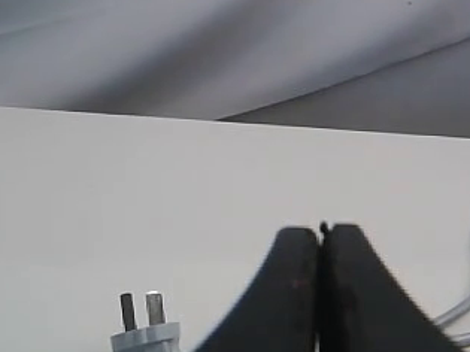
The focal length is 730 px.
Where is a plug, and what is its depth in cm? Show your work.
Pixel: (145, 351)
Opposite edges: (110, 341), (177, 334)
Apparent size = √((177 - 110)² + (341 - 334)²) = 67 px
Real size ≈ 3.5 cm
Depth = focal length · real size / apparent size = 730 · 3.5 / 67 = 38.1 cm
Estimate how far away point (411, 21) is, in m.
0.949
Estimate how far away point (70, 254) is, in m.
0.499
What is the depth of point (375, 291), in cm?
9.2
